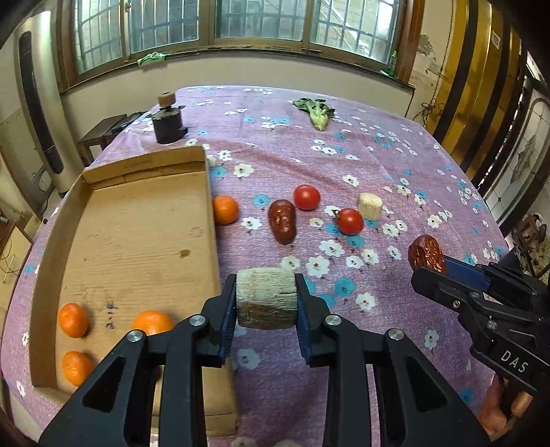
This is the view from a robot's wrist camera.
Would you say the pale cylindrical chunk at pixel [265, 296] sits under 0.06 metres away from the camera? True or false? false
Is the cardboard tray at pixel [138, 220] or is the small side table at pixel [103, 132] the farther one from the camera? The small side table is the farther one.
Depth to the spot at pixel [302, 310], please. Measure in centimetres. About 9 centimetres.
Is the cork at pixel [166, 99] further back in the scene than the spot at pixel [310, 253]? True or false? true
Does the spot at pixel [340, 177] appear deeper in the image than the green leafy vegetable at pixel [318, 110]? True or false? false
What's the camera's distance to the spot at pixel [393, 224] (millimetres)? It's about 250 millimetres away.
